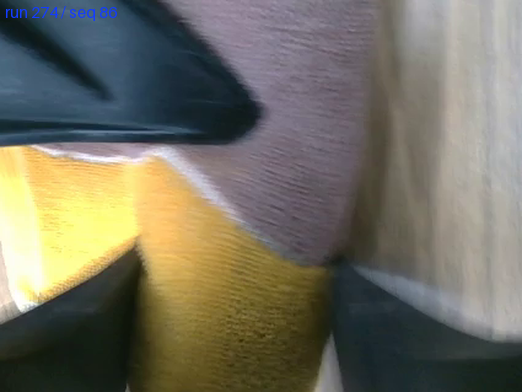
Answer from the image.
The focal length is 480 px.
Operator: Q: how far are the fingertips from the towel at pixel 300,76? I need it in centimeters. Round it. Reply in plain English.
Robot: Distance is 6 centimeters.
